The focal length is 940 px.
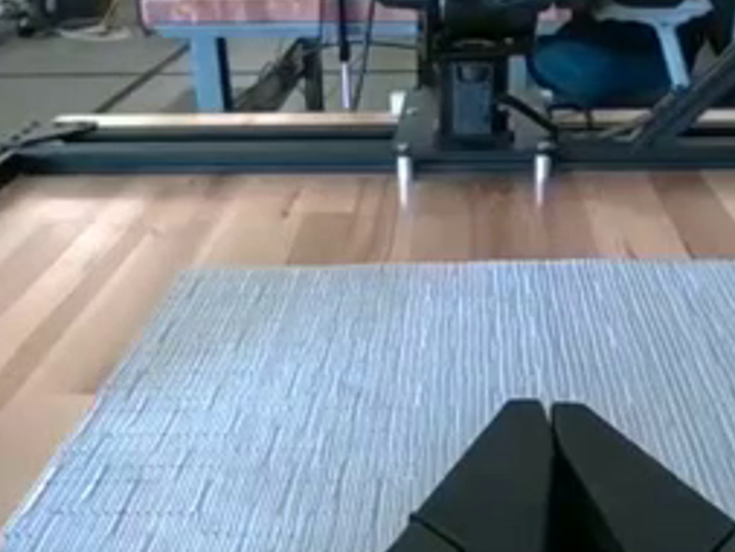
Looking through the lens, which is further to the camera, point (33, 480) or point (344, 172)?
point (344, 172)

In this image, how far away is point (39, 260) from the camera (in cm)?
63.1

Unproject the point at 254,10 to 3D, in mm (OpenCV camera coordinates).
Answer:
(-207, -499, 1809)

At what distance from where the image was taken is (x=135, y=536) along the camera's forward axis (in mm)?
369

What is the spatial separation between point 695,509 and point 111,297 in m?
0.526

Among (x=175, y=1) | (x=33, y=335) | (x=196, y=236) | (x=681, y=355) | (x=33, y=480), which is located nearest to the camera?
(x=33, y=480)

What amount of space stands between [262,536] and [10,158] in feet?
1.702

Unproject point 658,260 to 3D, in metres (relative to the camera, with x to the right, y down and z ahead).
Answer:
(0.183, -0.010, 0.575)

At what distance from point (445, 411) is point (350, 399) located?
0.047m

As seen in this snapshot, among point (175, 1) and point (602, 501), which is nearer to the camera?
point (602, 501)

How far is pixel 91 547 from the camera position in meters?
0.364

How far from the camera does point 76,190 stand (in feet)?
2.498

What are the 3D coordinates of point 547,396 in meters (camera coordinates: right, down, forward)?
(0.085, 0.057, 0.437)

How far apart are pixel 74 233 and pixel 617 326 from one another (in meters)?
0.382

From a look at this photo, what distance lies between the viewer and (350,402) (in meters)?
0.447

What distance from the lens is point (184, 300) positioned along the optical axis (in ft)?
1.842

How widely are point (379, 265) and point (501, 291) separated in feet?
0.280

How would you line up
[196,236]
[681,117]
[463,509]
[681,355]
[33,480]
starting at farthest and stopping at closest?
[681,117], [196,236], [681,355], [33,480], [463,509]

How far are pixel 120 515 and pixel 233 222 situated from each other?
0.322 m

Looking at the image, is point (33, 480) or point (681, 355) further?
point (681, 355)

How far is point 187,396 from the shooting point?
1.509 feet

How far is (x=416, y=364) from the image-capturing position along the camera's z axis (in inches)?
18.68

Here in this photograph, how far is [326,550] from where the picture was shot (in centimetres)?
35.3
